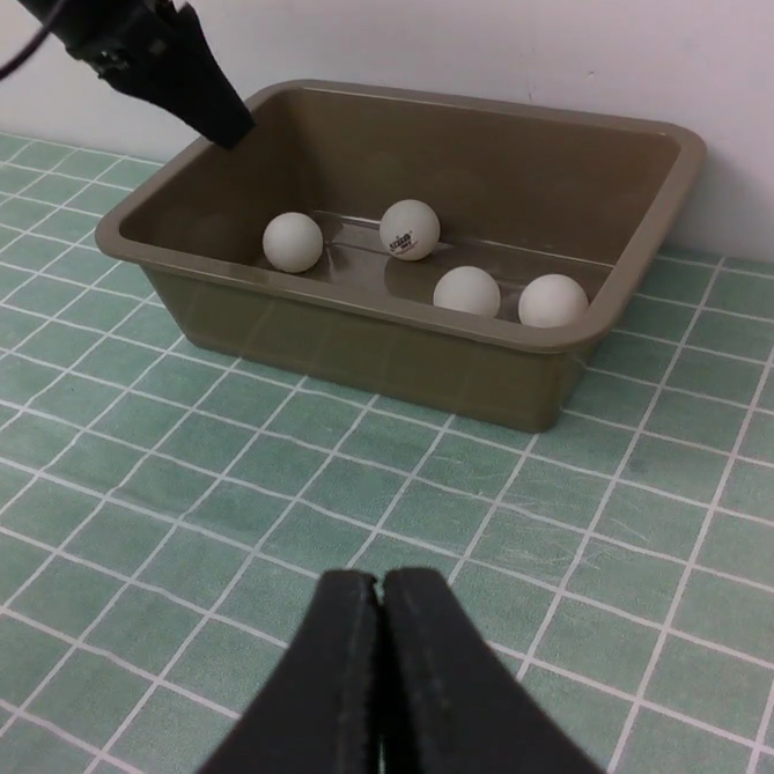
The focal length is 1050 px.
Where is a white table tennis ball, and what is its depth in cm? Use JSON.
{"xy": [407, 226], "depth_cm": 69.5}
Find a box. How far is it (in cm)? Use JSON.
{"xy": [551, 185], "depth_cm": 68.0}
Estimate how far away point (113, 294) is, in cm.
73.1
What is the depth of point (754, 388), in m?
0.586
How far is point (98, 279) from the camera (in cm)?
74.7
